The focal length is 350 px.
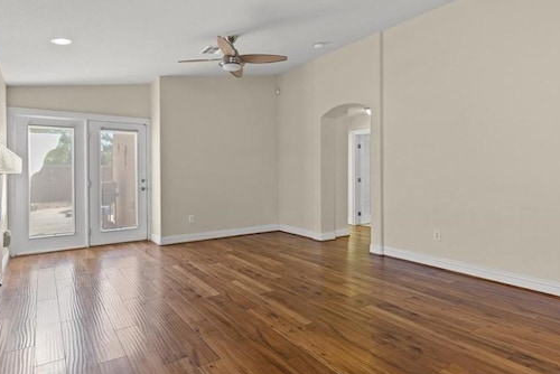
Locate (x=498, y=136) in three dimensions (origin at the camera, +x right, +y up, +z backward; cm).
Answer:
(226, 54, -385)

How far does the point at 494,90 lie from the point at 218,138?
4049mm

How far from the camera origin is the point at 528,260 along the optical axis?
3.69m

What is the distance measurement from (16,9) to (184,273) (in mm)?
3014

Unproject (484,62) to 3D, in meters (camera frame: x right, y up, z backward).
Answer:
(2.17, 1.34, -3.91)

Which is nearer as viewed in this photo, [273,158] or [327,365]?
[327,365]

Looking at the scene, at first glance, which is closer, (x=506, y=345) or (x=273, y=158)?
(x=506, y=345)

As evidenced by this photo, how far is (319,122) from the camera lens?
19.4 ft

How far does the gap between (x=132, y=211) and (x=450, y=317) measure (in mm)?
4805

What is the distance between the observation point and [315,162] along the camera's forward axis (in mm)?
6027

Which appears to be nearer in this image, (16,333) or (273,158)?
(16,333)

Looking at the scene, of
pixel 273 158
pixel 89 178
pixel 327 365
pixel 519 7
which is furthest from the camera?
pixel 273 158

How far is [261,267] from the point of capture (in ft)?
14.4

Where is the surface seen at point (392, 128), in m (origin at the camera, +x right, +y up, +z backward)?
(1.50, 0.80, -4.85)

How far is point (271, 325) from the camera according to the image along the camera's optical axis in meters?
2.77

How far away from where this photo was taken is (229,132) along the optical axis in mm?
6255

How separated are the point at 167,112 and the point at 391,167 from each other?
11.6 feet

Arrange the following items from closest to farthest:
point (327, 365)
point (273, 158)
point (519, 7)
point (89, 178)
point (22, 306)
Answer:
point (327, 365) → point (22, 306) → point (519, 7) → point (89, 178) → point (273, 158)

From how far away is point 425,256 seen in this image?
4.53m

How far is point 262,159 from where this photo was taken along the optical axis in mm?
6648

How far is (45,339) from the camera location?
245cm

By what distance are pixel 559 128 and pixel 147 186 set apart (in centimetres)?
542

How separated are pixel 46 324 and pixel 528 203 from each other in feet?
14.7
